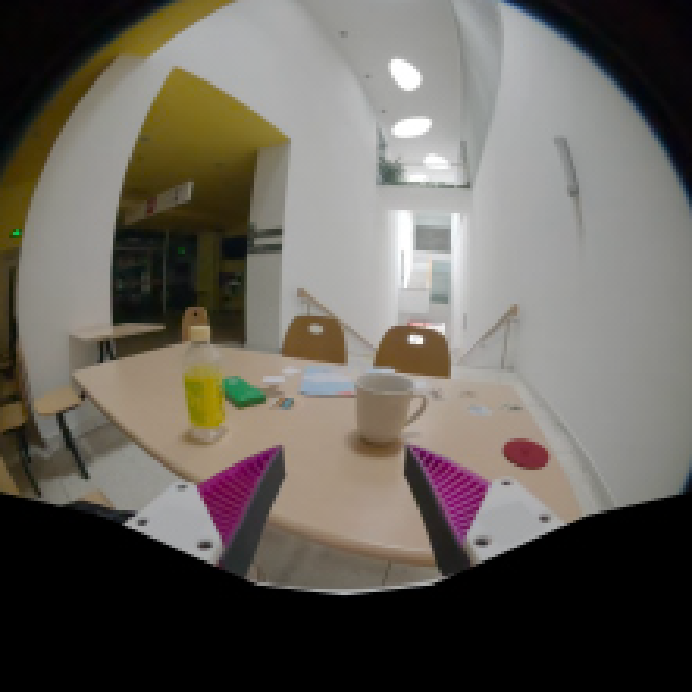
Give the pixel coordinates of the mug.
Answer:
(386, 408)

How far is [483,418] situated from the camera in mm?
494

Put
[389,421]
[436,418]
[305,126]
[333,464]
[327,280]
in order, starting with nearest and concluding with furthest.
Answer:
[333,464] < [389,421] < [436,418] < [305,126] < [327,280]

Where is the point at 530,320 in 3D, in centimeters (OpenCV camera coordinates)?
(238.1, -32.4, 294.0)

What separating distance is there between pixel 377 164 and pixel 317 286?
17.993 ft

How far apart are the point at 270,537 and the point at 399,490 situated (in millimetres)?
1018

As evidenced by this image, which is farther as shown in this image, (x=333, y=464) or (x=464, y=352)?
(x=464, y=352)

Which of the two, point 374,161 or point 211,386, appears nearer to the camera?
point 211,386

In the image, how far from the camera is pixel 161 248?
7189mm

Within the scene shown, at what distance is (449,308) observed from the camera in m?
8.44

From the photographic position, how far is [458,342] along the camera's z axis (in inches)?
307.56

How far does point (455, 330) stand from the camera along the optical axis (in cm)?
794.2

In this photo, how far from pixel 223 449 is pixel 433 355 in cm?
106.6

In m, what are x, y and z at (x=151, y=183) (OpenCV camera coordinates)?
(-3.726, -3.135, 3.475)

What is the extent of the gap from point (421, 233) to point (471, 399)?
29.389ft

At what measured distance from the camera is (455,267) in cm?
802.9

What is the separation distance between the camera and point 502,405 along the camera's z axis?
553mm

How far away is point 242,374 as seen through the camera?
697mm
